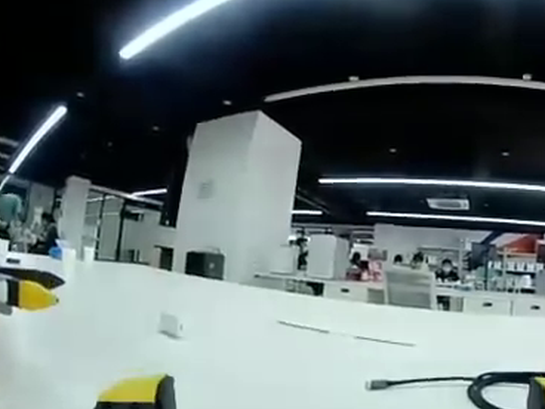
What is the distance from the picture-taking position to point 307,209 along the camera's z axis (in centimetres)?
579.8

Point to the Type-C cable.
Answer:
(489,393)

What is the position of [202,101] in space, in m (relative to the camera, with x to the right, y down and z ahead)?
(-0.936, -1.305, 3.775)

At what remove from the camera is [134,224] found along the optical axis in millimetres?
5900

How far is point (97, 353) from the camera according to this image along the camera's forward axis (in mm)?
314

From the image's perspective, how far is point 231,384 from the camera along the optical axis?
0.290 meters

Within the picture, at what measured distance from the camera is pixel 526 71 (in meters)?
1.982

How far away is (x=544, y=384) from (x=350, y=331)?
1.914 ft

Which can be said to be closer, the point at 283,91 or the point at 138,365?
the point at 138,365

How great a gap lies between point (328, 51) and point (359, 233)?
11.493ft

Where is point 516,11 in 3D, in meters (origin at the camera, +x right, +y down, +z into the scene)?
(1.649, -1.591, 1.487)

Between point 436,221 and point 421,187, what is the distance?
0.767 metres

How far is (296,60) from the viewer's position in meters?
2.841

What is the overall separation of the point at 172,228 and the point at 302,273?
201.0 cm

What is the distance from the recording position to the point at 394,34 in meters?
2.241

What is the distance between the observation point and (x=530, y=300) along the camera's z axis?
5.803 ft

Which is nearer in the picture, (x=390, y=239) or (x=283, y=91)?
(x=283, y=91)
